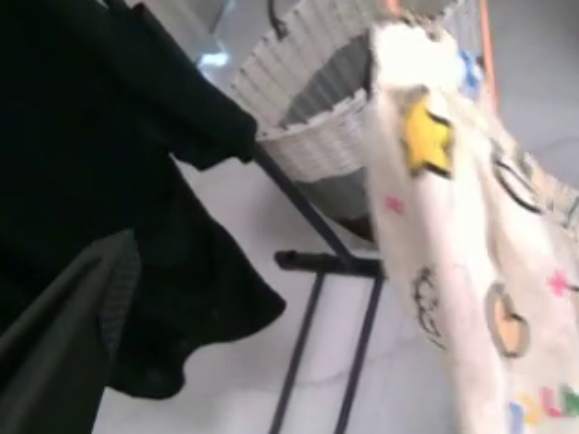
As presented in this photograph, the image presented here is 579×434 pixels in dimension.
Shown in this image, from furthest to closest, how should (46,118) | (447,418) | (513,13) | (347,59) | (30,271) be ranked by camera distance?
(513,13) → (347,59) → (447,418) → (30,271) → (46,118)

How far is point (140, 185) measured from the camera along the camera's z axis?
2.045 feet

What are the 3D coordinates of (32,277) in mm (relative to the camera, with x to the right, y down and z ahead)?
(-296, 71, 693)

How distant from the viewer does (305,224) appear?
4.729 feet

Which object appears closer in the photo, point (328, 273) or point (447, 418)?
point (447, 418)

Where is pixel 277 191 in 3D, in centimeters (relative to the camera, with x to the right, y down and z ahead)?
(-2.6, -6.2, 153.4)

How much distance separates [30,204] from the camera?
595 mm

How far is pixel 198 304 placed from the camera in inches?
31.81

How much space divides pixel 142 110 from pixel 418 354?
80.5 cm

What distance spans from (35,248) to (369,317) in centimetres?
76.1

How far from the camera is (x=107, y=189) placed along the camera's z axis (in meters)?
0.610

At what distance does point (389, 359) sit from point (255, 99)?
575 millimetres

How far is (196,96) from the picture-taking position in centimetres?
57.7

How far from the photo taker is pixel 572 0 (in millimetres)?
1427

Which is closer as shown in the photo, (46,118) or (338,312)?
(46,118)

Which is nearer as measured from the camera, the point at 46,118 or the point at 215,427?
the point at 46,118

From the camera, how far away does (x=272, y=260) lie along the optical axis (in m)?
1.443

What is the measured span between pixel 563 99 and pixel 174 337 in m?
0.985

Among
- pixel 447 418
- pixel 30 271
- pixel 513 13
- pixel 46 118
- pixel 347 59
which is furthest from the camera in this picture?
pixel 513 13

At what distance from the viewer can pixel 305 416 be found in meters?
1.192

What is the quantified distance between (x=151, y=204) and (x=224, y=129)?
11.9 cm

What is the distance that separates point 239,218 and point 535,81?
786mm

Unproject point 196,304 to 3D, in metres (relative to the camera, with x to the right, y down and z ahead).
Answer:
(-0.124, 0.121, 0.808)
